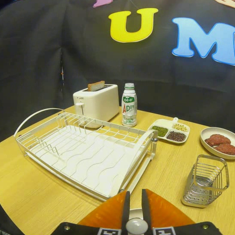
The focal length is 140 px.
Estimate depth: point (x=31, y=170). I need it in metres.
The depth is 0.315 metres.

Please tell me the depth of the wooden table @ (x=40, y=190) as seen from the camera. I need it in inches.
I'd say 9.8 inches.

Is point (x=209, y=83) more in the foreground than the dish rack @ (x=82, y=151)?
no

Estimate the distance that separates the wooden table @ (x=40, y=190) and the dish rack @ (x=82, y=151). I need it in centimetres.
The distance is about 17.8 centimetres.

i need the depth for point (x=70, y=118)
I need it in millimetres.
About 591 millimetres.

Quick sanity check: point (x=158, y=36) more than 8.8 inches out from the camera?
yes

